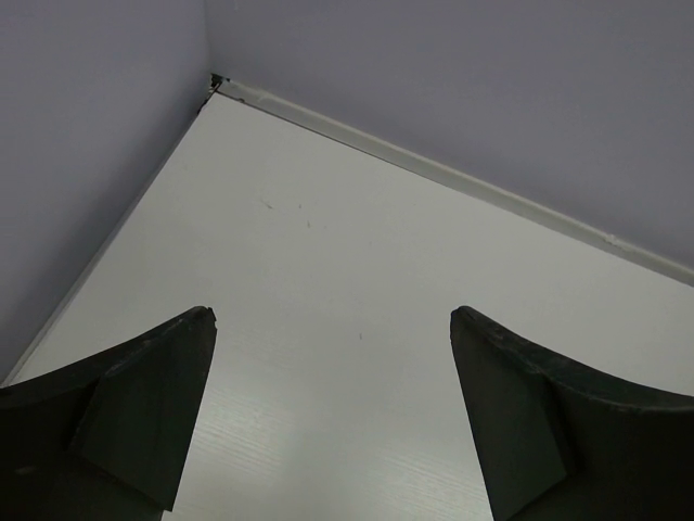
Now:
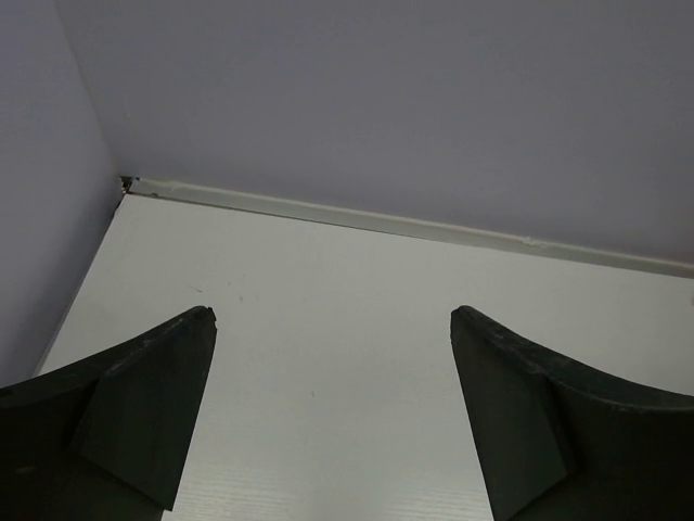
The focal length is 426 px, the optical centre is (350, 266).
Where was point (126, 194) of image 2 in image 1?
[214, 93]
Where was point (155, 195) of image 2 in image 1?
[242, 101]
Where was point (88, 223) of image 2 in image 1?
[173, 114]
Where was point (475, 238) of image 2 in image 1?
[555, 221]
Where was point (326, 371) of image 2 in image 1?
[376, 316]
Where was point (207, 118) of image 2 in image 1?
[314, 30]
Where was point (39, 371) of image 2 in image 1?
[107, 247]
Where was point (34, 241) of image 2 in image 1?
[124, 118]
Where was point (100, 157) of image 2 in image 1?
[197, 49]
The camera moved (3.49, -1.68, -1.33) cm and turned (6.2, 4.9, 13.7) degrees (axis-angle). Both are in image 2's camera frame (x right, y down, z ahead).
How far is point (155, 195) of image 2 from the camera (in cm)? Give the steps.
Match in image 1: (242, 101)
Lens distortion: small
Corrected for the turn = (242, 101) rotated by (-6.2, -4.9, -13.7) degrees = (176, 182)
Parallax in x = 176 - 155 = 21 px
Pixels from centre = 176 - 350 = -174 px
Depth = (focal length * move right - pixels from centre * move ahead) / parallax = (426 * 3.49 - (-174) * (-1.33)) / 21 = (1486.74 - 231.42) / 21 = 1255.32 / 21 = 59.8 cm
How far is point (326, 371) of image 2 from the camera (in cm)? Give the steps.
Match in image 1: (376, 316)
Lens distortion: small
Corrected for the turn = (376, 316) rotated by (-6.2, -4.9, -13.7) degrees = (357, 360)
Parallax in x = 357 - 326 = 31 px
Pixels from centre = 357 - 350 = 7 px
Depth = (focal length * move right - pixels from centre * move ahead) / parallax = (426 * 3.49 - 7 * (-1.33)) / 31 = (1486.74 - (-9.31)) / 31 = 1496.05 / 31 = 48.3 cm
